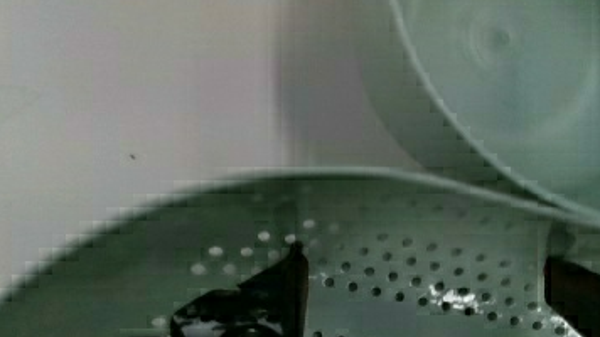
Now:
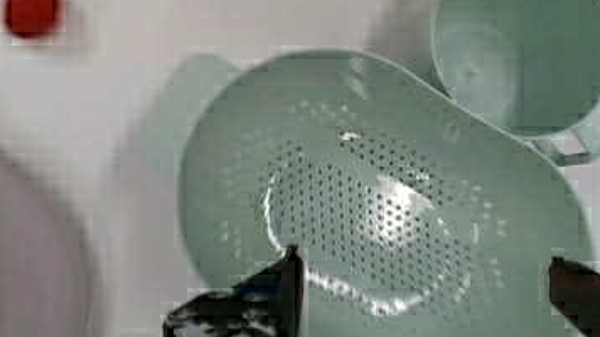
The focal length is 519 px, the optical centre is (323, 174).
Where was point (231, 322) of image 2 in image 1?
on the gripper
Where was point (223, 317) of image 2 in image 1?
on the gripper
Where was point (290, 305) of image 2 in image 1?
on the gripper
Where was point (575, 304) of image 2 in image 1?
on the gripper
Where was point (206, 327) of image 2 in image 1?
on the gripper
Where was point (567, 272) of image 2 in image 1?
on the gripper
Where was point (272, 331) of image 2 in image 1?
on the gripper
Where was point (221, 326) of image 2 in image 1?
on the gripper
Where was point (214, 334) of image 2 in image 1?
on the gripper
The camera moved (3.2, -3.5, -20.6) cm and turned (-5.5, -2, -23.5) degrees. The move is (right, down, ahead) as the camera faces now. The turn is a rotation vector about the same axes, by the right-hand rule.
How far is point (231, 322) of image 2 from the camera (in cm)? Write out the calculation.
Match in image 1: it moves with the camera, so can't triangulate
Estimated depth ≈ 11.0 cm
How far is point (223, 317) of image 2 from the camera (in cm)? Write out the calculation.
Match in image 1: it moves with the camera, so can't triangulate
Estimated depth ≈ 11.3 cm
